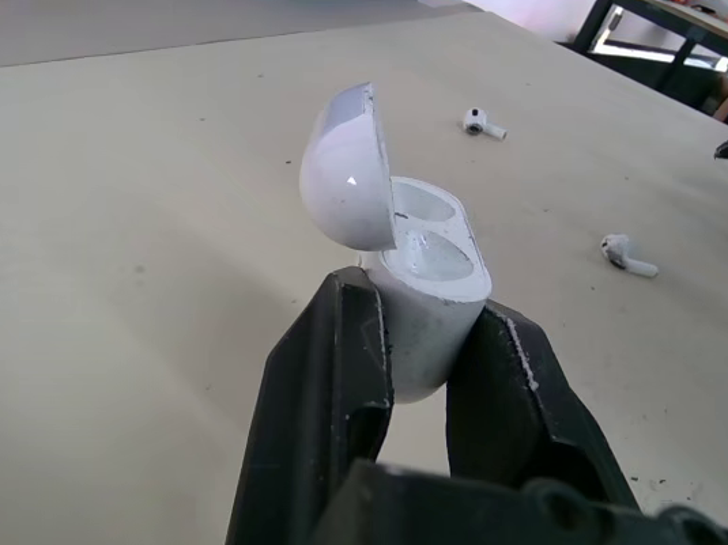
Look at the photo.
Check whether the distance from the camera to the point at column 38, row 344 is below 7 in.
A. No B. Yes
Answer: B.
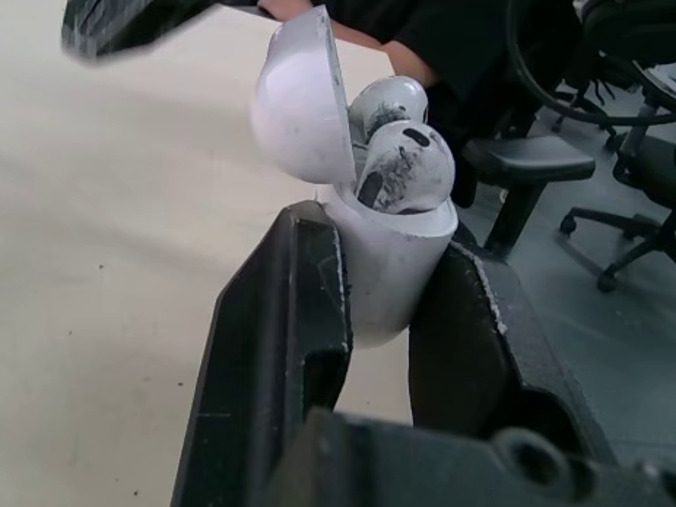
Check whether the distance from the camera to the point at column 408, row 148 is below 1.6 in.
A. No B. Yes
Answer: A.
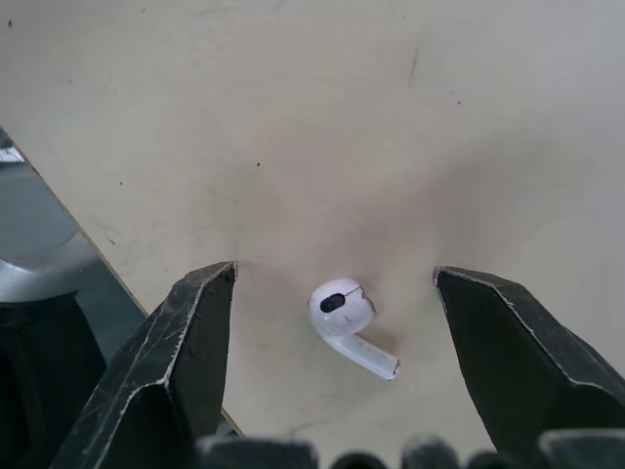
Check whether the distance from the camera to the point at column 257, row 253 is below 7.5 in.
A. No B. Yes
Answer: B.
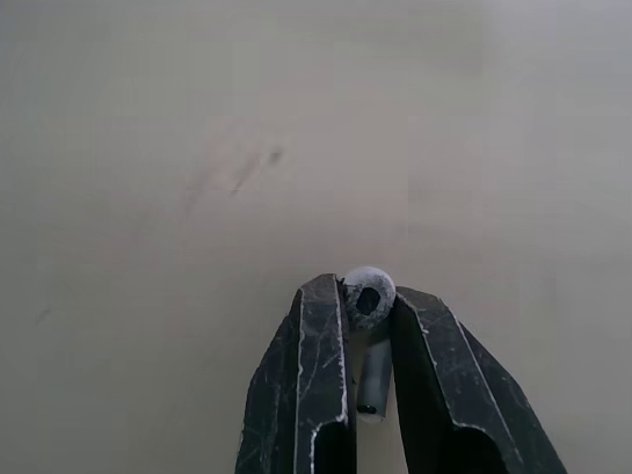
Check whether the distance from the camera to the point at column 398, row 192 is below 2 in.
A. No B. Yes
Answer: A.
